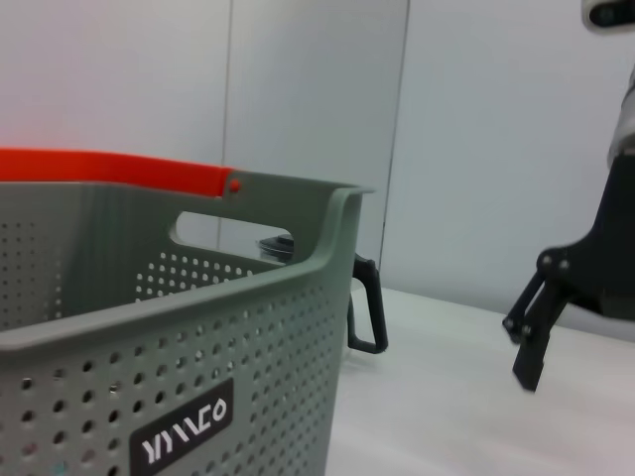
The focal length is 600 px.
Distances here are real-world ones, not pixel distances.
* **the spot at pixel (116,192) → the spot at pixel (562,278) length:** 330 mm
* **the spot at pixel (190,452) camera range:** 241 mm
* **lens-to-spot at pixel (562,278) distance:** 339 mm
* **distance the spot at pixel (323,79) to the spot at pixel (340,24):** 81 mm
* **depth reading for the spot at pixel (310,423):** 341 mm
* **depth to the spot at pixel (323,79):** 784 mm
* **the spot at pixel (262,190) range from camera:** 430 mm
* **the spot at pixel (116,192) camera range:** 479 mm
